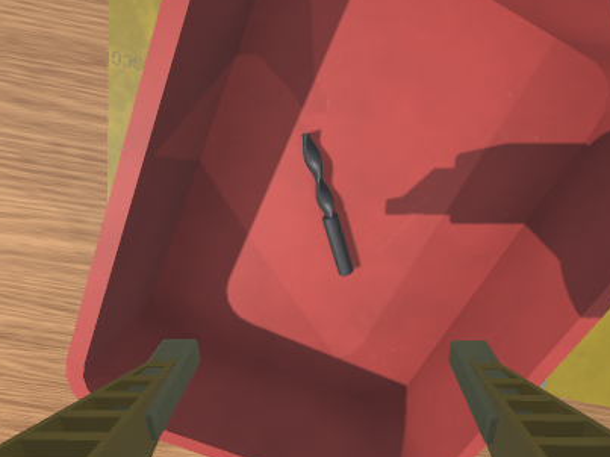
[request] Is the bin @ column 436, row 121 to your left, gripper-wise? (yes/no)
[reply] no
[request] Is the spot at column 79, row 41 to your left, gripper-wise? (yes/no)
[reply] yes
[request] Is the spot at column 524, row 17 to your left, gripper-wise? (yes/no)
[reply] no
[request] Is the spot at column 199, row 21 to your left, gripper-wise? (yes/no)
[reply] yes
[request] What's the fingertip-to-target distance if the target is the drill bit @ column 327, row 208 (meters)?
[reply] The drill bit @ column 327, row 208 is 0.102 meters away.
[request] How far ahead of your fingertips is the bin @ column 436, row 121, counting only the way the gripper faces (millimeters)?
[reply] Estimated 108 millimeters.
